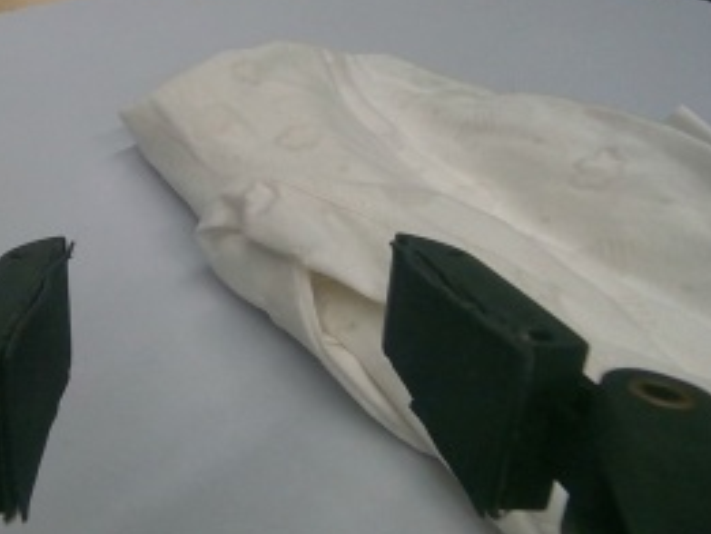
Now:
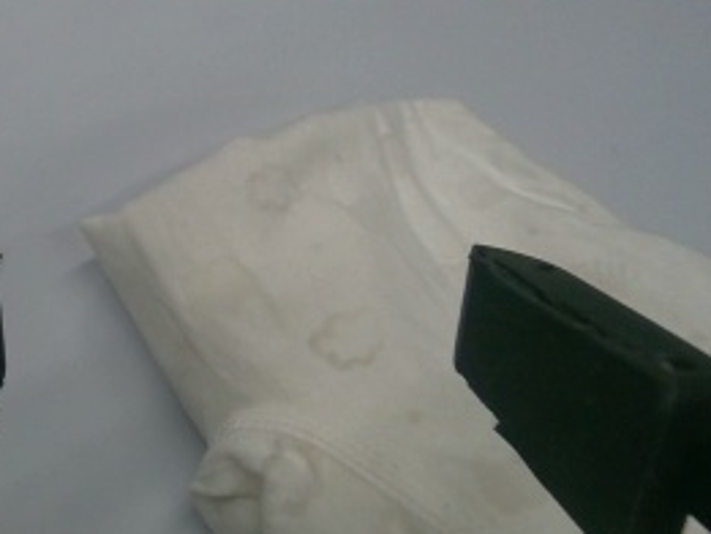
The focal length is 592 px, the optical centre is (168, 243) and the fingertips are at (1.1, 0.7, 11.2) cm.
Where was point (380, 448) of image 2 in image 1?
[319, 181]
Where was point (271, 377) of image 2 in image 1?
[248, 159]
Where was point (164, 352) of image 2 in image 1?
[177, 174]
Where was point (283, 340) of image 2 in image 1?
[257, 141]
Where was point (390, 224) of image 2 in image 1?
[334, 104]
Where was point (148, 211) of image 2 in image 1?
[166, 90]
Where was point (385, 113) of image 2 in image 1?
[331, 52]
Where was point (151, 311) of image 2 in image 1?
[168, 151]
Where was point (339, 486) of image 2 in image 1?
[291, 197]
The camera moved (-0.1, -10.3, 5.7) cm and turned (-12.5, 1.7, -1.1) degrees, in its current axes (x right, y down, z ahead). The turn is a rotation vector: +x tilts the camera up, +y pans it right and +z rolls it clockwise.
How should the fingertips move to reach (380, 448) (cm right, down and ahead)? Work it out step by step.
Same point in image 1: (319, 181)
Lens distortion: small
Corrected for the turn = (319, 181) rotated by (12.5, -1.7, 1.1) degrees = (310, 49)
Disparity in y = 49 - 448 = -399 px
Pixels from centre = 49 - 243 = -194 px
Depth = (focal length * move down - pixels from centre * move ahead) / disparity = (592 * (-10.3) - (-194) * 5.7) / (-399) = (-6097.6 - (-1105.8)) / (-399) = -4991.8 / (-399) = 12.5 cm
Right of the camera = (x - centre x) * depth / focal length = (380 - 168) * 12.5 / 592 = 4.5 cm
Down from the camera = (y - centre y) * depth / focal length = (448 - 243) * 12.5 / 592 = 4.3 cm
From the fingertips = (right, down, depth) - fingertips = (4.5, 4.3, 12.5) - (1.1, 0.7, 11.2) = (3.4, 3.6, 1.3) cm
If I closed now, would that point be between the fingertips? no
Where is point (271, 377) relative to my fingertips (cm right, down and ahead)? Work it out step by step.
Same point in image 1: (248, 159)
Lens distortion: small
Corrected for the turn = (248, 159) rotated by (12.5, -1.7, 1.1) degrees = (237, 23)
Disparity in y = 23 - 377 = -354 px
Pixels from centre = 23 - 243 = -220 px
Depth = (focal length * move down - pixels from centre * move ahead) / disparity = (592 * (-10.3) - (-220) * 5.7) / (-354) = (-6097.6 - (-1254)) / (-354) = -4843.6 / (-354) = 13.7 cm
Right of the camera = (x - centre x) * depth / focal length = (271 - 168) * 13.7 / 592 = 2.4 cm
Down from the camera = (y - centre y) * depth / focal length = (377 - 243) * 13.7 / 592 = 3.1 cm
From the fingertips = (right, down, depth) - fingertips = (2.4, 3.1, 13.7) - (1.1, 0.7, 11.2) = (1.3, 2.4, 2.5) cm
If I closed now, would that point be between the fingertips? no
